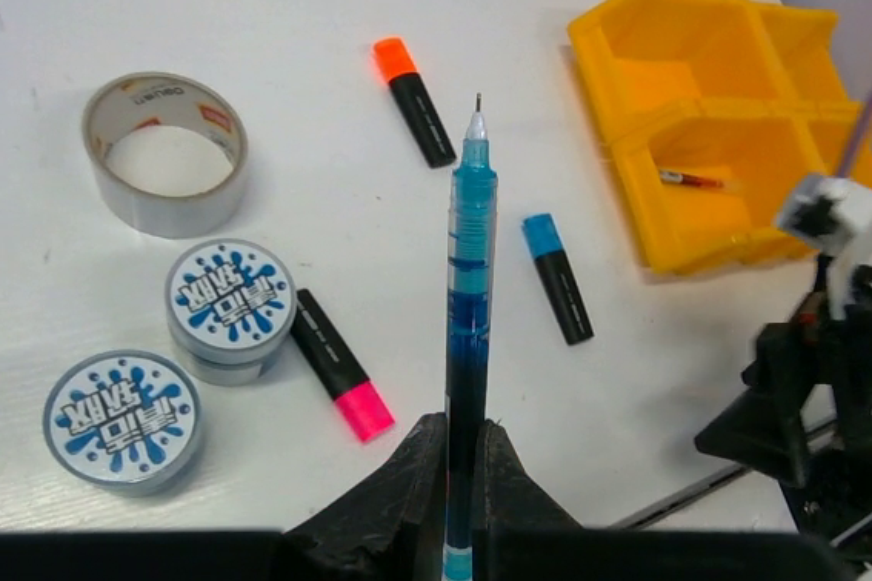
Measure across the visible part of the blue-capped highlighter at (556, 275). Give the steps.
Actual size ≈ 10.4 cm
Endpoints: (534, 216), (581, 341)
Size in the image = √((581 - 534)² + (341 - 216)²) = 134 px
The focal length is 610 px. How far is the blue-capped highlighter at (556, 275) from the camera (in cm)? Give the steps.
Depth = focal length · actual size / size in the image = 610 · 10.4 / 134 = 47.3 cm
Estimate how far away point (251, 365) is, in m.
0.33
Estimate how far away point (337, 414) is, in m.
0.38
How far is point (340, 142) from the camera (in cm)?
43.5
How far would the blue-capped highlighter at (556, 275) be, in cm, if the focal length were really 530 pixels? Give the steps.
Depth = focal length · actual size / size in the image = 530 · 10.4 / 134 = 41.1 cm
